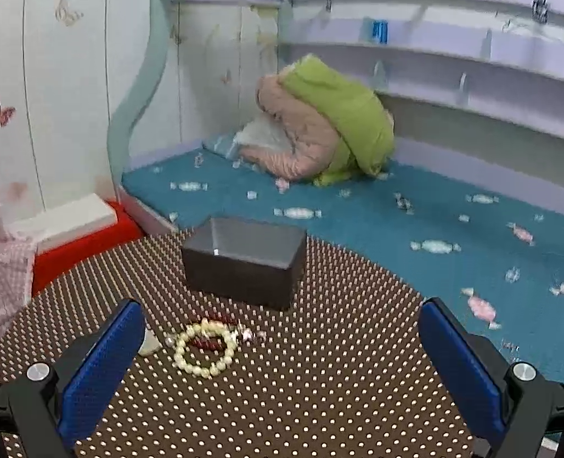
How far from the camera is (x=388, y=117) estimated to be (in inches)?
59.56

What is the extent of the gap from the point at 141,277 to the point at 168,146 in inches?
54.81

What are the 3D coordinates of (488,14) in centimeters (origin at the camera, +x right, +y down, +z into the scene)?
(96.8, -97.7, 112.2)

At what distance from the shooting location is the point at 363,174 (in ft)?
5.134

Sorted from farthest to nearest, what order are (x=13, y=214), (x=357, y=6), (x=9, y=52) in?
(x=357, y=6) → (x=13, y=214) → (x=9, y=52)

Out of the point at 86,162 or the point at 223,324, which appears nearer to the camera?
the point at 223,324

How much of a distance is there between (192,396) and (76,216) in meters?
1.257

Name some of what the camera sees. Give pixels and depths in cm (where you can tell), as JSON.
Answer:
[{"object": "brown polka-dot cloth", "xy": [282, 440], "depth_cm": 26.2}, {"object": "teal mattress", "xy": [392, 222], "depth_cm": 118.6}, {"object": "dark grey open box", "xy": [246, 260], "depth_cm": 39.2}, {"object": "dark red bead bracelet", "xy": [209, 340]}]

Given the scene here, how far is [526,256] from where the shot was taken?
0.947 meters

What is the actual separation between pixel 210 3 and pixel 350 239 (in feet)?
4.738

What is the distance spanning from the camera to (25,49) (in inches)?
37.82

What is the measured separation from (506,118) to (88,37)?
189.8 cm

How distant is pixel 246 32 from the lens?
1750mm

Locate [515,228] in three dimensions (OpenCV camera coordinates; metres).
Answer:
(0.929, 0.014, 1.115)

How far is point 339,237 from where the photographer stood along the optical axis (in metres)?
1.103

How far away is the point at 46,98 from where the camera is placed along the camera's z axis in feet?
3.710

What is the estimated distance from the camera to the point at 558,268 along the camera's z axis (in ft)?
2.832

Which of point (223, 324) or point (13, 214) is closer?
point (223, 324)
